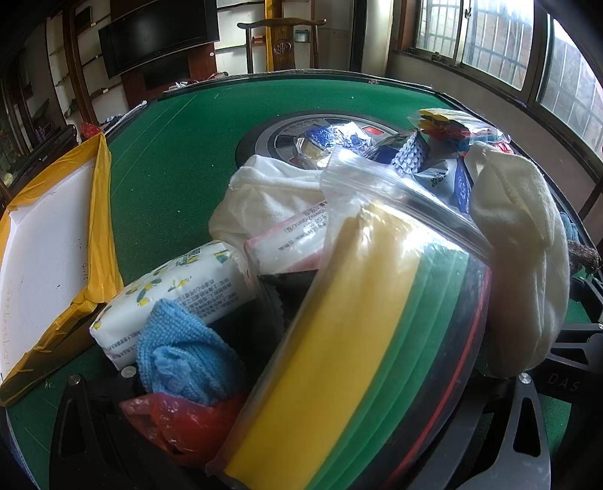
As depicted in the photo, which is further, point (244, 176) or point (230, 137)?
point (230, 137)

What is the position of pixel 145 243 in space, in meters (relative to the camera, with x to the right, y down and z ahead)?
(-0.123, -0.010, 0.158)

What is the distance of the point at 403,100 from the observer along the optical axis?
39.6cm

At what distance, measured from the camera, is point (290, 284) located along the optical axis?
2.67 inches

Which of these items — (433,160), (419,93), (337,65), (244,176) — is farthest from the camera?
(337,65)

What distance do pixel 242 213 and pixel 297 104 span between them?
330mm

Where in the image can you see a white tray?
[45, 256]

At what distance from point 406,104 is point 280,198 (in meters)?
0.473

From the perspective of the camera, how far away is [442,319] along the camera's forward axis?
0.046 m

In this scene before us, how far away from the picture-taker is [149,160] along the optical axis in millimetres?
237

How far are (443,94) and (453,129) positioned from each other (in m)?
0.635

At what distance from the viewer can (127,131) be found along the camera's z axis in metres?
0.327

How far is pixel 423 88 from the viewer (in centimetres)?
50.1

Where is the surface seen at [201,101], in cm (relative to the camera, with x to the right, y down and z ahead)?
(-20.2, -32.1, 37.7)

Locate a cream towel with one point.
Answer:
(524, 256)

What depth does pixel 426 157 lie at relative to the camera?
139mm

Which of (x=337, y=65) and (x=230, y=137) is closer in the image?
(x=230, y=137)

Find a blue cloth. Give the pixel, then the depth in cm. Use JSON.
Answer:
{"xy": [184, 358], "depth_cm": 5.3}

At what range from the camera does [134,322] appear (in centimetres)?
6.0

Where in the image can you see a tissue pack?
(177, 297)

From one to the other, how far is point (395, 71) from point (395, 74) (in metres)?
0.034

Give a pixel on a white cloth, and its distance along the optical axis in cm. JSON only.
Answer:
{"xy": [271, 196], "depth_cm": 9.5}

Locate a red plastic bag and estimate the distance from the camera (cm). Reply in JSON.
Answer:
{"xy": [181, 422], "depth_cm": 4.3}
